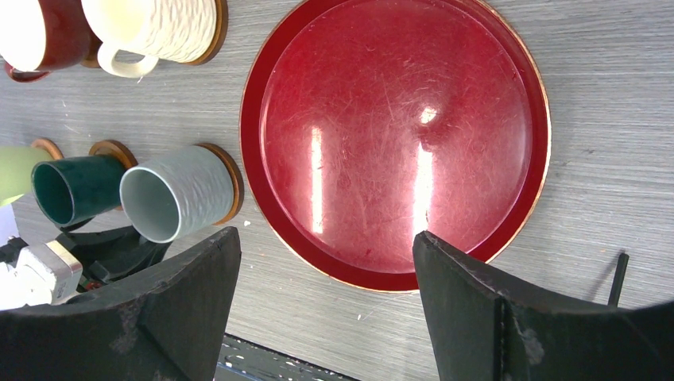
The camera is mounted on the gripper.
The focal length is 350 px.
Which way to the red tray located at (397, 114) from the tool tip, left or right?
right
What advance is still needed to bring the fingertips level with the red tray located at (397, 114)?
191 mm
